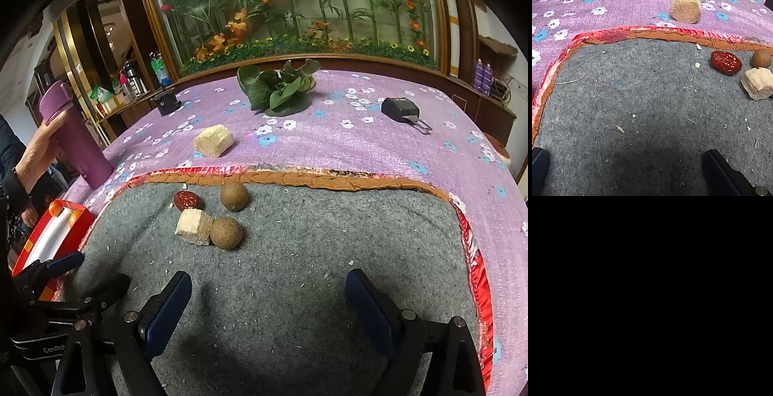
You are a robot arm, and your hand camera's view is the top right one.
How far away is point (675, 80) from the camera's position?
0.151 meters

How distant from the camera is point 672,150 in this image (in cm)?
11.7

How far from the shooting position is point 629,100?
0.135m

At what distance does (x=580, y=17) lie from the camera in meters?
0.210

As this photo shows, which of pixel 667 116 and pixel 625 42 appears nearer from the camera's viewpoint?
pixel 667 116

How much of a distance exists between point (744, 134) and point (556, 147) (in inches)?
5.33

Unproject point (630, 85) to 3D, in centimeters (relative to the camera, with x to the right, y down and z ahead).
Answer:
(-1.6, -1.0, 14.2)

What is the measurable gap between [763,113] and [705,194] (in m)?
0.090

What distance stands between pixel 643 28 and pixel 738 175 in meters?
0.153

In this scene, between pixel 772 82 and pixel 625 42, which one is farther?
pixel 625 42

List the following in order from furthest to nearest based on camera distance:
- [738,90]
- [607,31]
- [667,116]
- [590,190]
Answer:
[607,31] > [738,90] > [667,116] > [590,190]

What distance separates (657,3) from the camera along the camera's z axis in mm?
244

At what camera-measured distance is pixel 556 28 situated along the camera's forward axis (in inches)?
7.72

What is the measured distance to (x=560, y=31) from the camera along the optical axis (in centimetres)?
19.0

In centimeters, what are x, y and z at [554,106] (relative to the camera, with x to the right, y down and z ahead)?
(-7.1, 0.6, 12.3)

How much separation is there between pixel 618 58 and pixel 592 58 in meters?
0.023

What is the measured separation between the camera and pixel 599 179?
0.326 ft

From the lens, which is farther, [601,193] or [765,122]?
[765,122]

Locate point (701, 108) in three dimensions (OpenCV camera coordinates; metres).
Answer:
(0.038, 0.007, 0.139)

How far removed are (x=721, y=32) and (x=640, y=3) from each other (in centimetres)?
11.6

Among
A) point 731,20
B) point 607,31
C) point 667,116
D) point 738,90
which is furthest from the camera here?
point 731,20

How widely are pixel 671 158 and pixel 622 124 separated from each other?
4.0cm

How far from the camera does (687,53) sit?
0.554 ft
